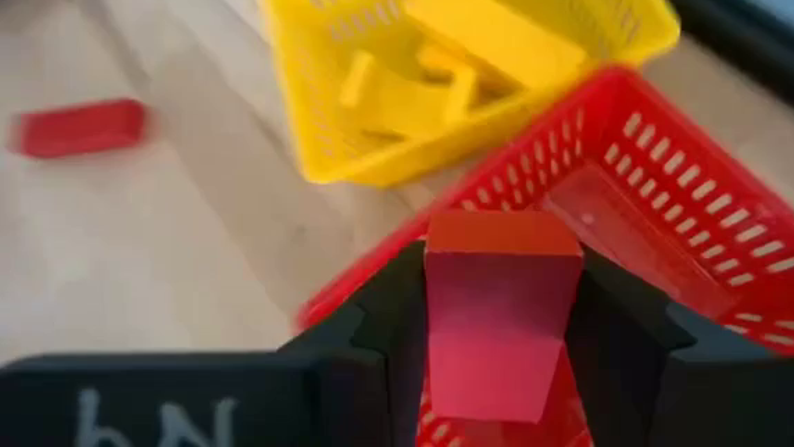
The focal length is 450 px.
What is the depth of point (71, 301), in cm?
23.7
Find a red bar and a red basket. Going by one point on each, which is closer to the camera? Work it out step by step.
Red bar: pixel (79, 128), depth ≈ 25.7 cm
Red basket: pixel (694, 247), depth ≈ 19.4 cm
Comparison: 19.4 < 25.7
Closer to the camera: red basket
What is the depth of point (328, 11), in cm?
22.4
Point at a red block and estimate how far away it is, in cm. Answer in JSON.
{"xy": [500, 300], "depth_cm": 9.2}
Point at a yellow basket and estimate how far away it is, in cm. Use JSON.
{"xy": [321, 24], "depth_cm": 22.6}
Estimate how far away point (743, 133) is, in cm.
21.2
